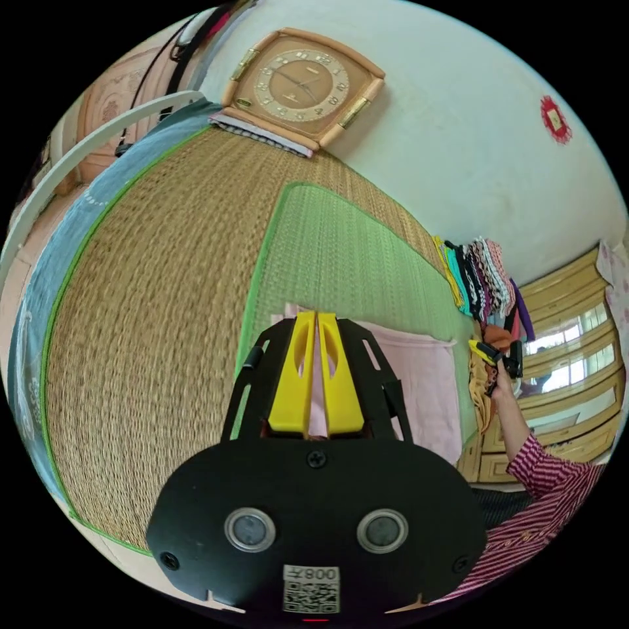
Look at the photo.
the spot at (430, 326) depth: 0.498 metres
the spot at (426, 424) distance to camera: 0.344 metres
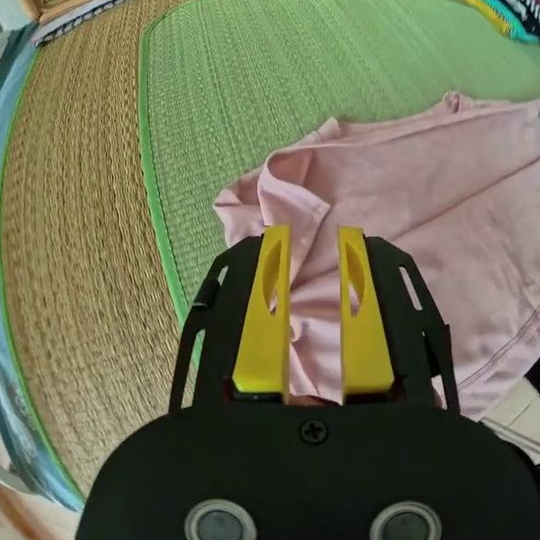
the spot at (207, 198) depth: 0.252 metres
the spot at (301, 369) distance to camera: 0.223 metres
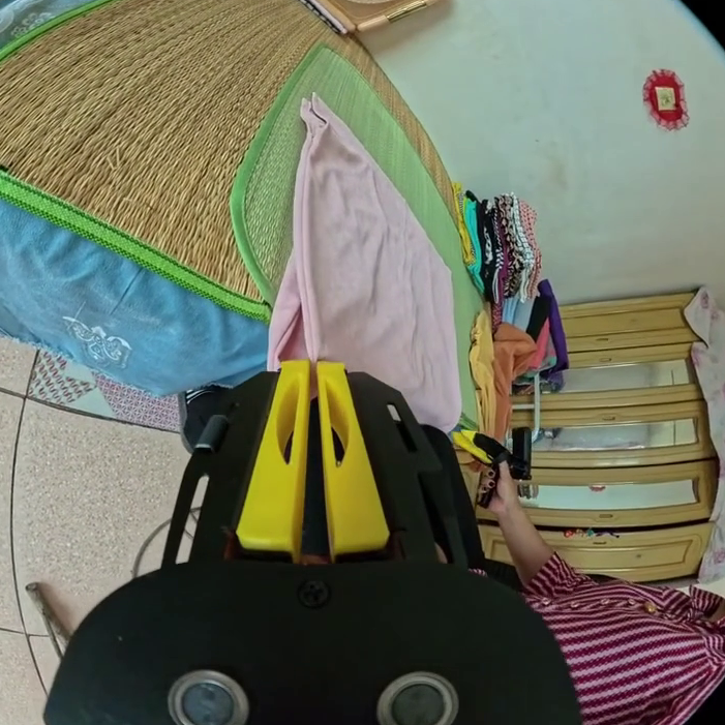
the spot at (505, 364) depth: 1.341 metres
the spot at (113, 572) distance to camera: 0.431 metres
